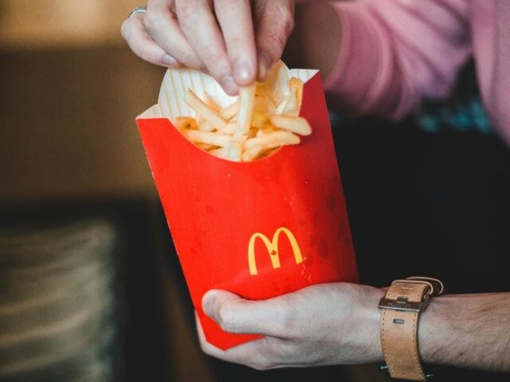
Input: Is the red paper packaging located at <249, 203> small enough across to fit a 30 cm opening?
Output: Yes
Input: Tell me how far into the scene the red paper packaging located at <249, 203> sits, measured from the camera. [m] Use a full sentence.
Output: The estimated depth of the red paper packaging located at <249, 203> from the camera is 0.602 m.
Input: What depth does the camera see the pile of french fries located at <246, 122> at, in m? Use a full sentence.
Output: The distance from the camera to the pile of french fries located at <246, 122> is 0.585 m.
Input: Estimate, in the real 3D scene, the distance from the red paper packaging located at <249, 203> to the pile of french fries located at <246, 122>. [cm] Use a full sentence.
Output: The direct distance between the red paper packaging located at <249, 203> and the pile of french fries located at <246, 122> works out to 5.5 cm.
